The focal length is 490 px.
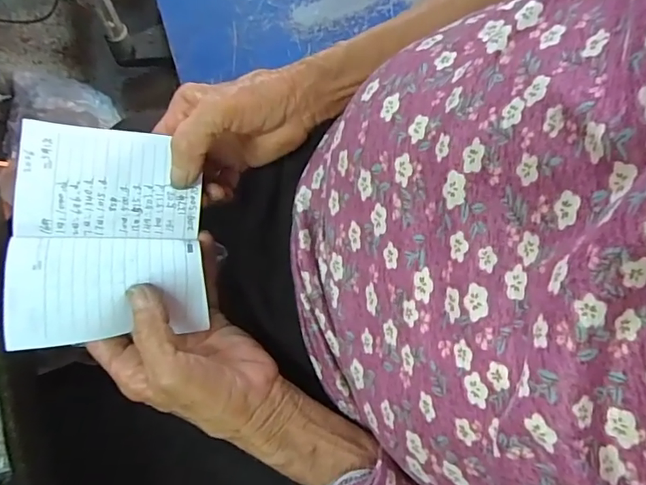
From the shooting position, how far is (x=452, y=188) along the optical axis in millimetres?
208

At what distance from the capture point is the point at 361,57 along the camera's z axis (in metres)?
0.312

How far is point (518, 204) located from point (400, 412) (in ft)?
0.365

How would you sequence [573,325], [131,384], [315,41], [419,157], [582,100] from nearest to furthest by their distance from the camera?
1. [573,325]
2. [582,100]
3. [419,157]
4. [131,384]
5. [315,41]

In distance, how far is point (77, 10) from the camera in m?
1.102

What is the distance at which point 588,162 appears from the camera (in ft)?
0.568

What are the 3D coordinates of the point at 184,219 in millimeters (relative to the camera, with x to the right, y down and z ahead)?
(-87, -14, 302)

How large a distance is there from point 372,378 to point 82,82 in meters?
1.100

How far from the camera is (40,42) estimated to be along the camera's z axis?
109.7cm

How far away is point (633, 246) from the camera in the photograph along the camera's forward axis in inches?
5.56

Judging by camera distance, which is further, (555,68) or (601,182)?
(555,68)

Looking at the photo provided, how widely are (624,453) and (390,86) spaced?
185 mm

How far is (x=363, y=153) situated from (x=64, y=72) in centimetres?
108.2

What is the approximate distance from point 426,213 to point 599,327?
0.088m

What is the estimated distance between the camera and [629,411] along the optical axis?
0.164 m

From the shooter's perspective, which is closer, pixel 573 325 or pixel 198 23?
pixel 573 325

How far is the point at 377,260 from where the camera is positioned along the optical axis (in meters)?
0.241

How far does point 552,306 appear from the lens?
0.528 feet

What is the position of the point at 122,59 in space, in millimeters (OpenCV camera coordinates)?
(-424, -386, 1017)

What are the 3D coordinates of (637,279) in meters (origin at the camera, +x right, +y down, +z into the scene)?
(0.092, 0.011, 0.146)

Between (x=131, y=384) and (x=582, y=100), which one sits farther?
(x=131, y=384)

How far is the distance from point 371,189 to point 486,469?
0.439ft

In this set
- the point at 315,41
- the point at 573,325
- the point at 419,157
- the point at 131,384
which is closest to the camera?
the point at 573,325
